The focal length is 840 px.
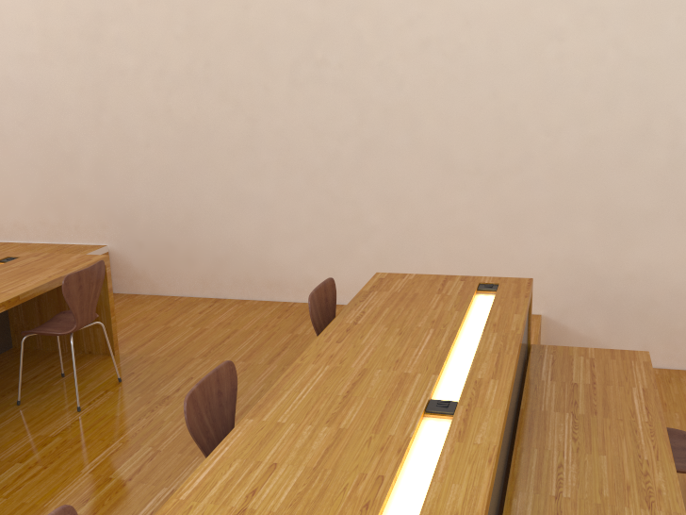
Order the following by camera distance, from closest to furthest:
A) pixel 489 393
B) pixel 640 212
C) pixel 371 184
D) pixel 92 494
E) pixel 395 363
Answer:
1. pixel 489 393
2. pixel 395 363
3. pixel 92 494
4. pixel 640 212
5. pixel 371 184

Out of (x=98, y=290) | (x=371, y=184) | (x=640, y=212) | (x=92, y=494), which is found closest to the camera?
(x=92, y=494)

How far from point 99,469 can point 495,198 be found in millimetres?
3054

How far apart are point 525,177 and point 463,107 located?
59cm

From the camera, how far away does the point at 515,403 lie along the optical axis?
3.26 metres

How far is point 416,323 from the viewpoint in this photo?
3.38m

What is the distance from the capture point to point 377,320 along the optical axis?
344 centimetres

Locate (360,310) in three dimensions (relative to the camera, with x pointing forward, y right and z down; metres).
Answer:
(3.58, 0.07, 0.23)

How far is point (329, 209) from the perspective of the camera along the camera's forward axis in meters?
5.71

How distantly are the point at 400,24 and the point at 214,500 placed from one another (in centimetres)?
393

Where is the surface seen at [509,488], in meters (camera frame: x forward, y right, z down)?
(2.70, 0.53, 0.74)

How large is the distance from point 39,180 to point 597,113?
157 inches

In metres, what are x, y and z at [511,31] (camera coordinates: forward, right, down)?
(5.16, 1.01, -1.35)

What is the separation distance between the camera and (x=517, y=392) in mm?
3364

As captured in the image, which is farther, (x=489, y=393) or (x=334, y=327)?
(x=334, y=327)

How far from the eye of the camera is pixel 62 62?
5973 millimetres

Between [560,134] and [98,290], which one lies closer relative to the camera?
[98,290]

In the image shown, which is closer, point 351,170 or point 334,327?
point 334,327

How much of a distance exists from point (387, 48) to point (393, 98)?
311mm

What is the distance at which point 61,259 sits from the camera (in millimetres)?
4715

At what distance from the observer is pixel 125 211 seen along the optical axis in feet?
20.1

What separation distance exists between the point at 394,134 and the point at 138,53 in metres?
1.89

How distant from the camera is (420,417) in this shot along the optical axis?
2.49m
